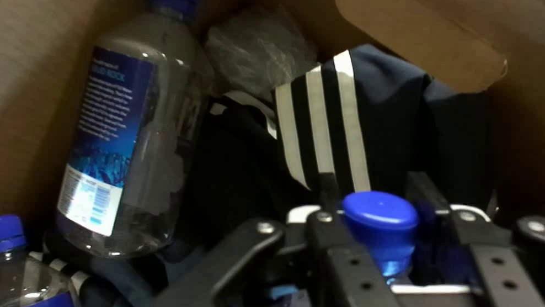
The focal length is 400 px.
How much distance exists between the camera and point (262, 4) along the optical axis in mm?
346

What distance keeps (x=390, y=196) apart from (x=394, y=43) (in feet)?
0.329

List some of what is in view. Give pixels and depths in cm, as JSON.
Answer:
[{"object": "blue-capped bottle", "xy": [380, 226], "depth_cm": 13.7}]

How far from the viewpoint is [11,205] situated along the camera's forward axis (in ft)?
0.983

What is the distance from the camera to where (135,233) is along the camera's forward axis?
25.3 cm

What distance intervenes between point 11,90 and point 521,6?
0.252 m

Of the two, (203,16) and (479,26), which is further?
(203,16)

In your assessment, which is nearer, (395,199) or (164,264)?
(395,199)

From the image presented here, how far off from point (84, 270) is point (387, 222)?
0.244 m

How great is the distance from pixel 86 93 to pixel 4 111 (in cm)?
4.2

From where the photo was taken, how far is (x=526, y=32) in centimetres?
17.6

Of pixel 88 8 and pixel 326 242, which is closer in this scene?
pixel 326 242

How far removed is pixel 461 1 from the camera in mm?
187

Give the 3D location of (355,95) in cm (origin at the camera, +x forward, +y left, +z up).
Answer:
(24.0, -5.0, 3.5)

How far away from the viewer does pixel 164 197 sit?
262 mm

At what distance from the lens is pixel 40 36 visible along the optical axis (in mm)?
214

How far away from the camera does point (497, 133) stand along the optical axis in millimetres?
250

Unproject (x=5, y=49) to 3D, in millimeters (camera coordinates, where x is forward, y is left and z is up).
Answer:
(204, 127, 49)
